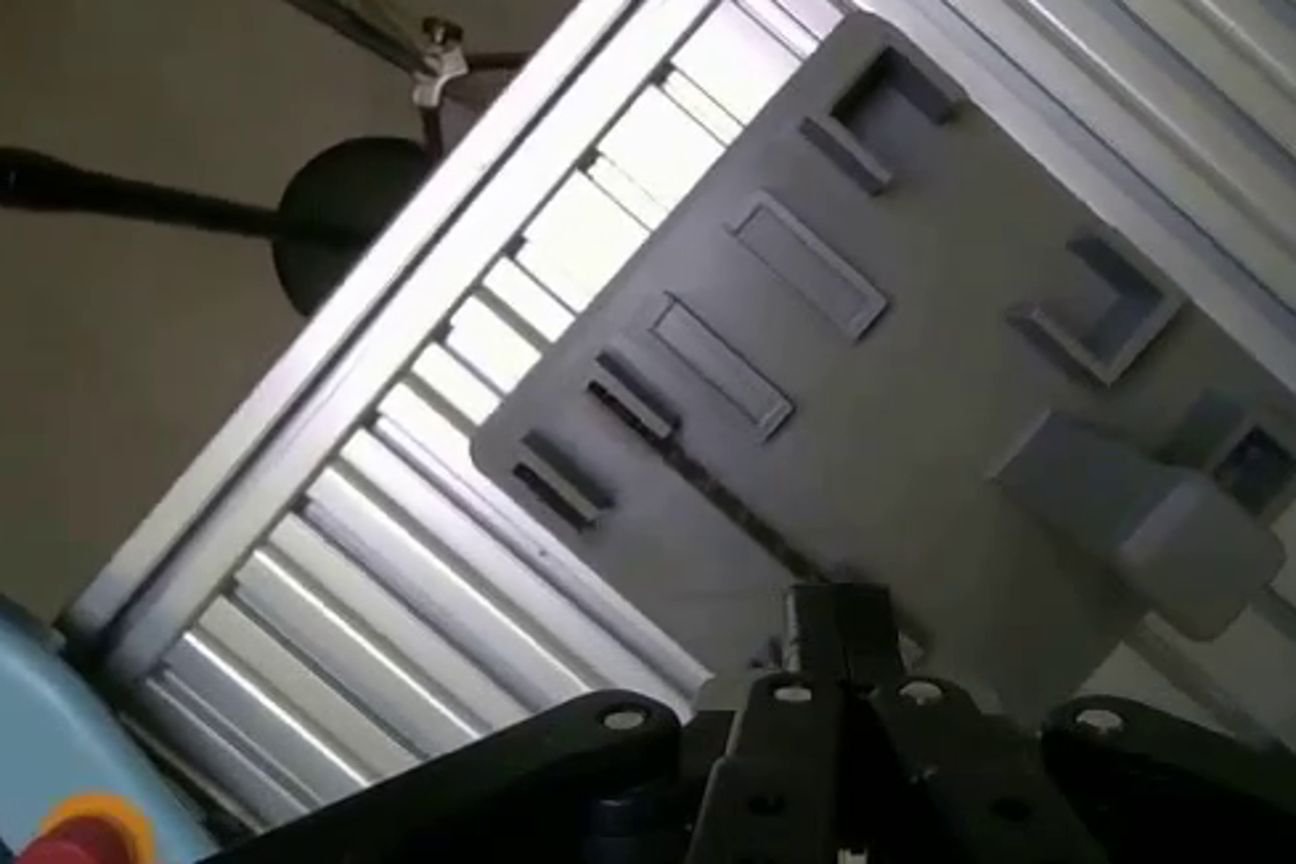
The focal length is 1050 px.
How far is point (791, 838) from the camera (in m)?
0.085
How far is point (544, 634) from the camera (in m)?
0.371
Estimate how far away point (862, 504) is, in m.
0.362
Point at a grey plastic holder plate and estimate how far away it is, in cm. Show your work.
Location: (791, 396)
Opposite edges: (663, 226), (1122, 634)
Size in the image = √((1122 − 663)² + (634 − 226)²) = 614 px
Physical size ≈ 21.5 cm
Depth = focal length × physical size / size in the image = 1050 × 21.5 / 614 = 36.8 cm
